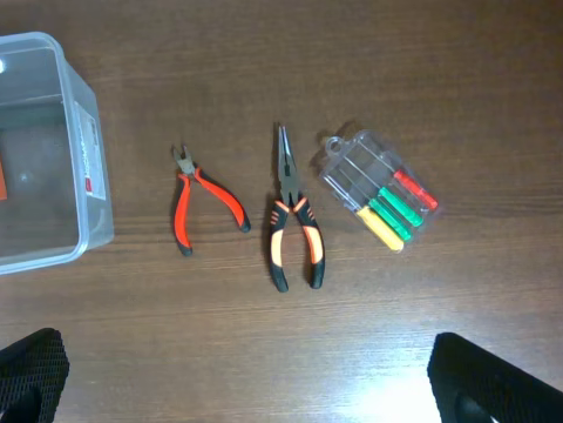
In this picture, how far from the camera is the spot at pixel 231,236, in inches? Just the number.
15.5

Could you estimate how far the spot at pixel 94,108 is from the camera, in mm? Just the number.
371

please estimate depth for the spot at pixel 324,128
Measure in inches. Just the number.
16.0

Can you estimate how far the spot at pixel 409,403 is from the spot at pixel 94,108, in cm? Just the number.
44.4

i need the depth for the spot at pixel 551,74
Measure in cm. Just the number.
43.3

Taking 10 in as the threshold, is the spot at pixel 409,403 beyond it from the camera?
Yes.

